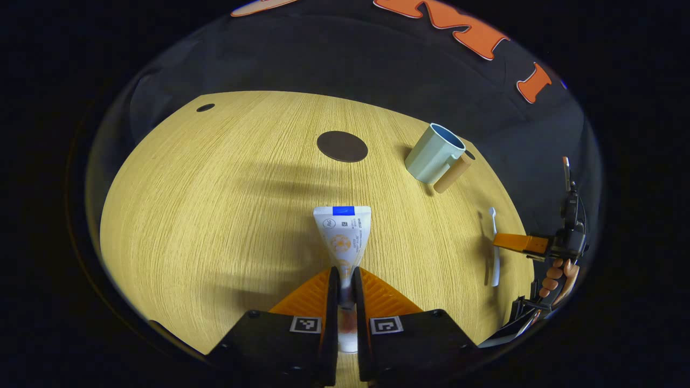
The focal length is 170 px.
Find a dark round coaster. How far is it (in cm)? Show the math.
Location: (342, 146)
Edges: (317, 138), (367, 155)
Apparent size = √((367 - 317)² + (155 - 138)²) = 53 px
Actual size ≈ 10.0 cm
Distance = focal length × actual size / apparent size = 170 × 10.0 / 53 = 32.1 cm
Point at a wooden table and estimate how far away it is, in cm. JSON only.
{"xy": [215, 205], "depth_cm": 17.8}
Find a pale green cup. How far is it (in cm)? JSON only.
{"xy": [434, 152], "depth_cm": 26.0}
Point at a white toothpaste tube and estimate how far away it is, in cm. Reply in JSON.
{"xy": [343, 231], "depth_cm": 13.3}
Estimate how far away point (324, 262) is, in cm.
17.9
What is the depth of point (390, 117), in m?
0.457
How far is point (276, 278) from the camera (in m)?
0.154
